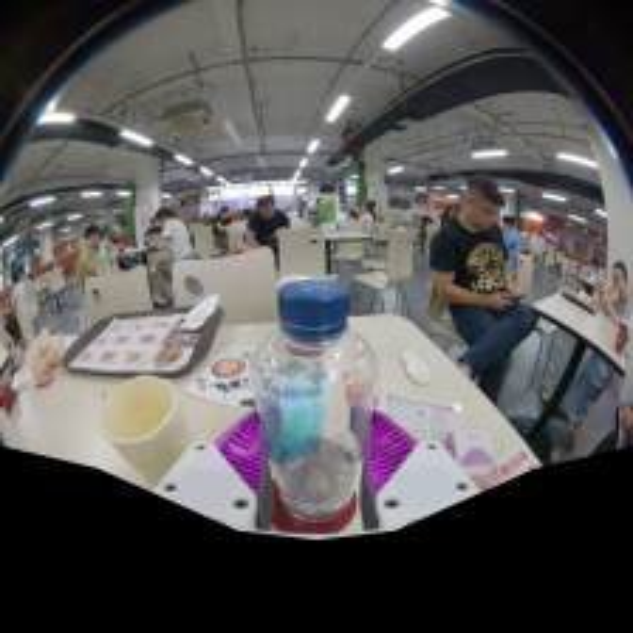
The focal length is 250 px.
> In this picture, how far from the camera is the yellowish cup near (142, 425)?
about 19.4 cm
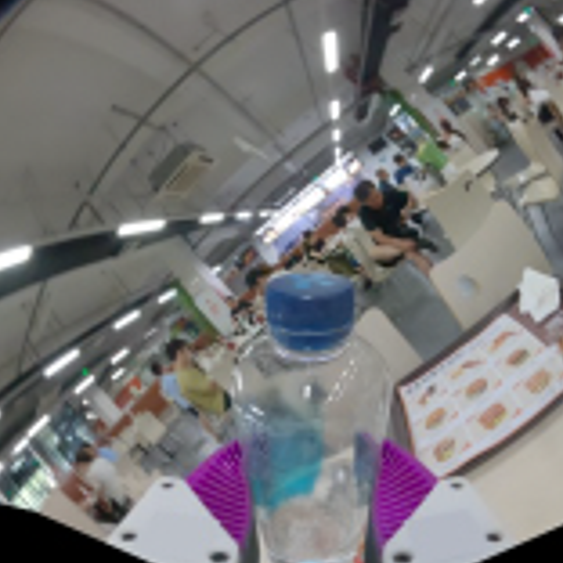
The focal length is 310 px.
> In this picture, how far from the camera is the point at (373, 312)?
about 75.3 cm
